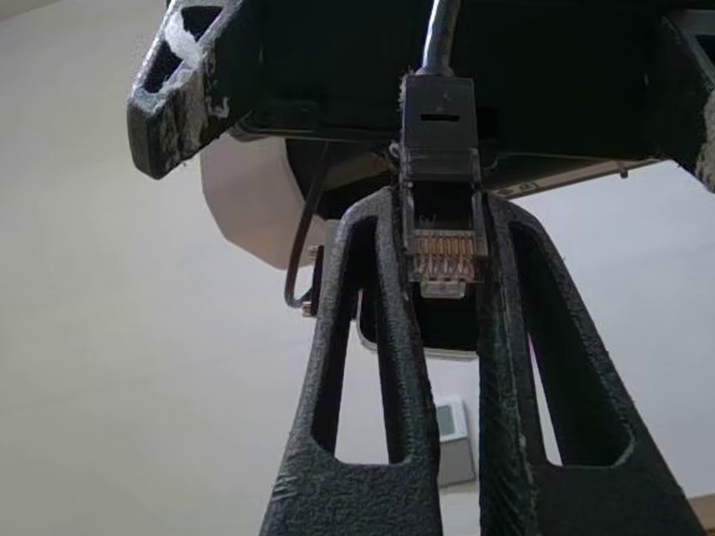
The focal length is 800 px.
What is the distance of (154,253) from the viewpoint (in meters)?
2.113

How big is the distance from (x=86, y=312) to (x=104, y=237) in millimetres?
215

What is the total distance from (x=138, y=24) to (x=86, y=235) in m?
0.734

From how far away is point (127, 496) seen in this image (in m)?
1.855

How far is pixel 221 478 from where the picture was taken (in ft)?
5.924

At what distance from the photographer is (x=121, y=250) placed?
2.151m

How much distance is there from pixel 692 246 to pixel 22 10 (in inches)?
88.63

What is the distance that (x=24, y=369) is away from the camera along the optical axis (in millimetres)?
2086

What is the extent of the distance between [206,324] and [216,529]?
0.482 metres

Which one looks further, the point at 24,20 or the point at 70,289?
the point at 24,20

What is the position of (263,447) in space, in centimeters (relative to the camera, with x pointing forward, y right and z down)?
(180.5, -21.0, 39.7)

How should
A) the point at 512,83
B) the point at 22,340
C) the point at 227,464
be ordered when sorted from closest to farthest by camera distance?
1. the point at 512,83
2. the point at 227,464
3. the point at 22,340

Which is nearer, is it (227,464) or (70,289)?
(227,464)

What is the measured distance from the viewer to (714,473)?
4.970ft

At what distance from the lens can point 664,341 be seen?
1.637 metres

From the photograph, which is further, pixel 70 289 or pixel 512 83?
pixel 70 289

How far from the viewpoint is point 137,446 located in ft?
6.230

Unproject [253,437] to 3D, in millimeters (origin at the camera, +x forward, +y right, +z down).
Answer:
(1821, -234, 379)

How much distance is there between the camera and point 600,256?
1.753m

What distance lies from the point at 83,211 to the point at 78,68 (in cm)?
53.9

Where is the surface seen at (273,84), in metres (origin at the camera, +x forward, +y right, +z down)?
(0.219, -0.023, -0.050)

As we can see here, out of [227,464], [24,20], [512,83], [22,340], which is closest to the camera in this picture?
[512,83]

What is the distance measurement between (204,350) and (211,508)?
0.370 metres
